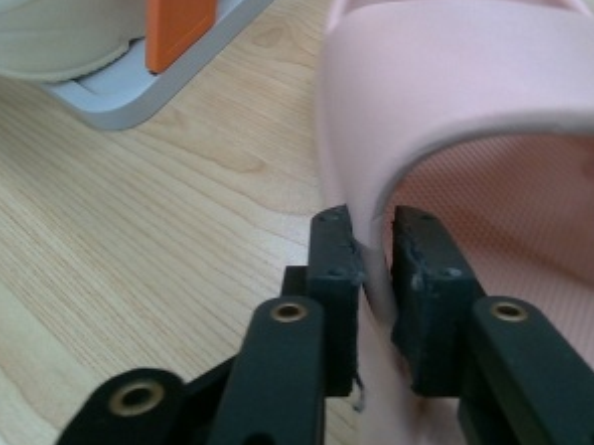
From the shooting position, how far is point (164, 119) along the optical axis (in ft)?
0.656

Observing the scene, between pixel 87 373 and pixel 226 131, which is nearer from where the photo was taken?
pixel 87 373

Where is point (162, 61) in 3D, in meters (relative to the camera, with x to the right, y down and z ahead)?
(-0.057, -0.069, 0.192)

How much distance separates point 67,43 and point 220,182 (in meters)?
0.087

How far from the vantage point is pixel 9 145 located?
213 millimetres

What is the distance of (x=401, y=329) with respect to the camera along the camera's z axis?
87 millimetres

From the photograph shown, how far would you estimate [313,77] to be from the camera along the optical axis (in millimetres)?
192

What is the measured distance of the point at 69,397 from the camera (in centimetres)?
15.2

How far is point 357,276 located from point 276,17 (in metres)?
0.179

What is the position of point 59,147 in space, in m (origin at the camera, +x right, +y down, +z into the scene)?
(-0.106, -0.033, 0.206)

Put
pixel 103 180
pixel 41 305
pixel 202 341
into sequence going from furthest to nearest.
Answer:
pixel 103 180 → pixel 41 305 → pixel 202 341

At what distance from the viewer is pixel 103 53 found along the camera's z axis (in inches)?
7.83

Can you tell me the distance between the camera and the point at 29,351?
0.163 metres

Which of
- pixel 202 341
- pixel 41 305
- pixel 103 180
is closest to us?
pixel 202 341

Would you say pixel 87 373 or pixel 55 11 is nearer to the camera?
pixel 87 373

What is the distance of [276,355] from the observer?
0.206ft

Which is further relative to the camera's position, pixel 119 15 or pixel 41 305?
pixel 119 15

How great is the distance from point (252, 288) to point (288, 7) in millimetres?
145

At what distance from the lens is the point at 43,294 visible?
17.2 cm

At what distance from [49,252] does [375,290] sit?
144 millimetres

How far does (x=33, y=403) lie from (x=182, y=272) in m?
0.063

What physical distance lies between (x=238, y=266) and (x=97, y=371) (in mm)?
58

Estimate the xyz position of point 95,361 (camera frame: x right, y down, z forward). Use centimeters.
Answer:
(-6.8, 4.7, 15.5)
